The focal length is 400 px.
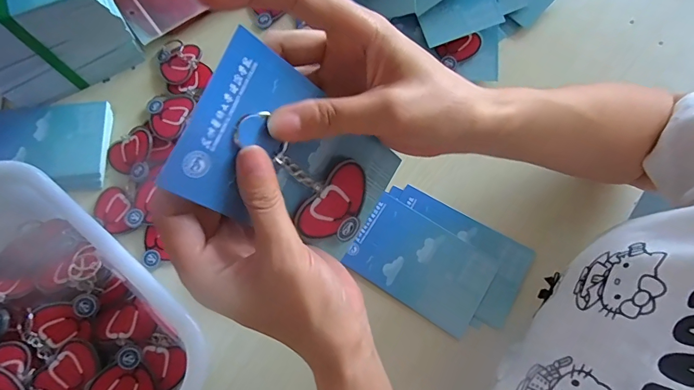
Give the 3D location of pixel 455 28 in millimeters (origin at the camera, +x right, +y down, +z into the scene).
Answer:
(115, -176, 425)

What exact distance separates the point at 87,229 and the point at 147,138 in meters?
0.127

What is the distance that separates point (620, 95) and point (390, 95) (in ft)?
0.699

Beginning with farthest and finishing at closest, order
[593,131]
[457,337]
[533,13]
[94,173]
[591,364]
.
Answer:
[533,13] > [94,173] > [457,337] > [593,131] > [591,364]

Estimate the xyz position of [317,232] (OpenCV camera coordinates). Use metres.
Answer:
(-0.018, 0.022, 0.236)

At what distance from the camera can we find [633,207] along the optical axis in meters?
0.396

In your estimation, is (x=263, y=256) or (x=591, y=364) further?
(x=591, y=364)

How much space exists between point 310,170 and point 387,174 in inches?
2.47

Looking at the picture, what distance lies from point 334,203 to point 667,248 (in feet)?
0.625

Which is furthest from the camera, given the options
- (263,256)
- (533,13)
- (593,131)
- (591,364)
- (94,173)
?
(533,13)

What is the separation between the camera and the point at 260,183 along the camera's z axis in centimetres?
18.7

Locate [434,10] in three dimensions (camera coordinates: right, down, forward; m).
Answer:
(0.092, -0.195, 0.425)

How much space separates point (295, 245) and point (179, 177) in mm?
60

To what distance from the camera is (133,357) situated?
32.6 centimetres

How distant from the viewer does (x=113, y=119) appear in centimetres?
42.3

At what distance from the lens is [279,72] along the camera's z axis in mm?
194

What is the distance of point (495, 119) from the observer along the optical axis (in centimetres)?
22.1

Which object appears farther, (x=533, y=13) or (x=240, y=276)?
(x=533, y=13)

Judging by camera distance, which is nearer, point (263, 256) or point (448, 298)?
point (263, 256)

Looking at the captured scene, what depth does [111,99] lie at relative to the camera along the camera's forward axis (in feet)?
1.427

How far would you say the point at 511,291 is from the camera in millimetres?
370

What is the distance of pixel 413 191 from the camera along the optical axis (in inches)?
15.55
